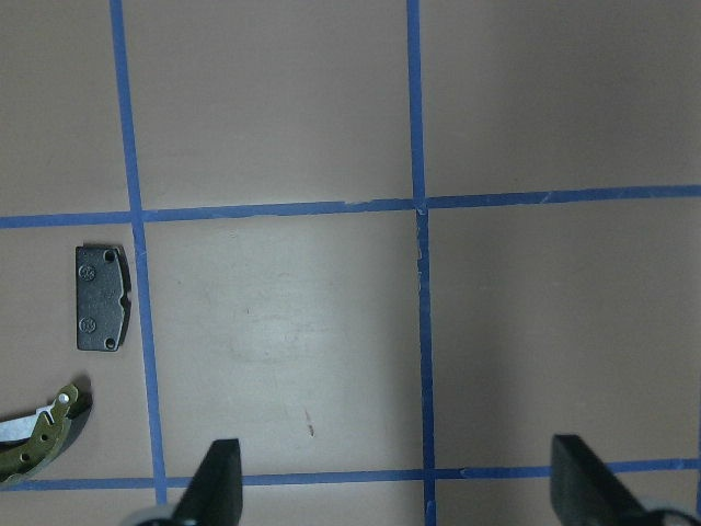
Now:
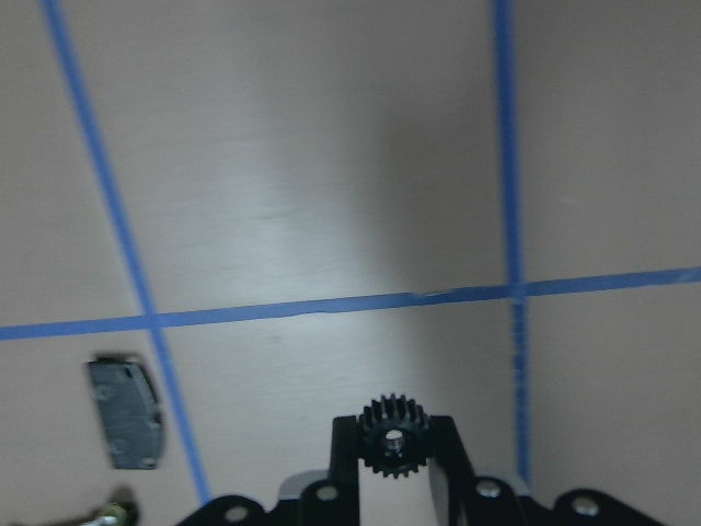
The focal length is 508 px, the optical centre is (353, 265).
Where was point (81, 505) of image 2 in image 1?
[46, 391]
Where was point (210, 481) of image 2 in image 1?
[159, 368]
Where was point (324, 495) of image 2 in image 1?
on the gripper
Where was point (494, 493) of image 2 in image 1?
on the gripper
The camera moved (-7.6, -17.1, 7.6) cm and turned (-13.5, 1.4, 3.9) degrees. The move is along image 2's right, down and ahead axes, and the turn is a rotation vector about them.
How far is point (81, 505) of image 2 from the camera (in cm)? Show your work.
Match in image 1: (46, 391)
Lens distortion: small
With the camera's turn undone = (46, 391) rotated by (13.5, -1.4, -3.9) degrees = (45, 290)
Parallax in y = 290 - 505 = -215 px
Pixels from centre = 290 - 265 = 25 px
Depth = (focal length × move down - pixels from centre × move ahead) / parallax = (508 × (-17.1) - 25 × 7.6) / (-215) = (-8686.8 - 190) / (-215) = -8876.8 / (-215) = 41.3 cm
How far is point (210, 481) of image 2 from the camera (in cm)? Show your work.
Match in image 1: (159, 368)
Lens distortion: small
With the camera's turn undone = (159, 368) rotated by (13.5, -1.4, -3.9) degrees = (152, 261)
Parallax in y = 261 - 481 = -220 px
Pixels from centre = 261 - 265 = -4 px
Depth = (focal length × move down - pixels from centre × move ahead) / parallax = (508 × (-17.1) - (-4) × 7.6) / (-220) = (-8686.8 - (-30.4)) / (-220) = -8656.4 / (-220) = 39.3 cm
